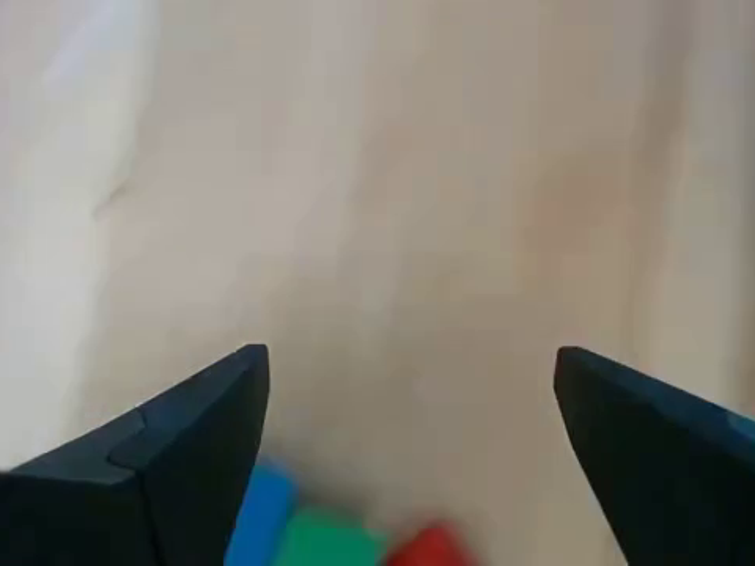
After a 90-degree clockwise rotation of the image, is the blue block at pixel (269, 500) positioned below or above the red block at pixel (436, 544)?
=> Above.
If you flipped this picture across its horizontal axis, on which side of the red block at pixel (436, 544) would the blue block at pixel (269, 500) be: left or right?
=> Left.
